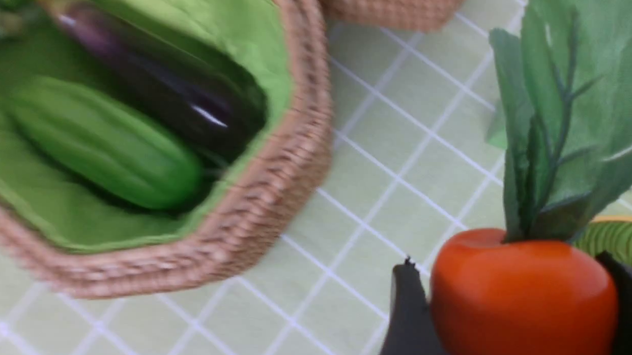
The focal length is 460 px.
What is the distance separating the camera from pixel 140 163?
0.261 meters

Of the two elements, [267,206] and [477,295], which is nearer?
[477,295]

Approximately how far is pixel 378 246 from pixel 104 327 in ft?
0.614

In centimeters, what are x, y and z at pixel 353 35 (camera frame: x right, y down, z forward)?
(2.7, -10.3, 33.6)

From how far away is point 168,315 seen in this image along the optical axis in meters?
0.303

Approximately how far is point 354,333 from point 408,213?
0.286ft

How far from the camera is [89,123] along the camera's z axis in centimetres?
26.0

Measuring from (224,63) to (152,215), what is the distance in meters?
0.103

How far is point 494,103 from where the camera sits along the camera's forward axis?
0.324m

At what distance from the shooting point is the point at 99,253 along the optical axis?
210 millimetres

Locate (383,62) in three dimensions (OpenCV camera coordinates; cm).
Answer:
(4.8, -8.3, 33.2)

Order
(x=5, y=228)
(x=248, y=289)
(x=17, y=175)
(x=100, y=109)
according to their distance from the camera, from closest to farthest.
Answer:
1. (x=5, y=228)
2. (x=17, y=175)
3. (x=100, y=109)
4. (x=248, y=289)

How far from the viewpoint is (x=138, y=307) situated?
1.000 ft

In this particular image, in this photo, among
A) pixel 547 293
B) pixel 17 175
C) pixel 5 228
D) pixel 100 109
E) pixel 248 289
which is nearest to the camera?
pixel 547 293

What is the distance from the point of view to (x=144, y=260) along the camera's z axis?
0.622 ft

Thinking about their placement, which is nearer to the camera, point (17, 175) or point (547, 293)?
point (547, 293)

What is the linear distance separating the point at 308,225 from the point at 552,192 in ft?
0.758

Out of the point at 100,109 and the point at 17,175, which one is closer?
the point at 17,175

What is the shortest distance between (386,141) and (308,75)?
5.58 inches

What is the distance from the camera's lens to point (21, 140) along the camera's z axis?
259mm

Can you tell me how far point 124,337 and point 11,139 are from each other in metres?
0.140

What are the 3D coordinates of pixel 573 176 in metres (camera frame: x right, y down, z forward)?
(0.048, 0.000, 0.086)

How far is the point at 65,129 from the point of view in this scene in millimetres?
260
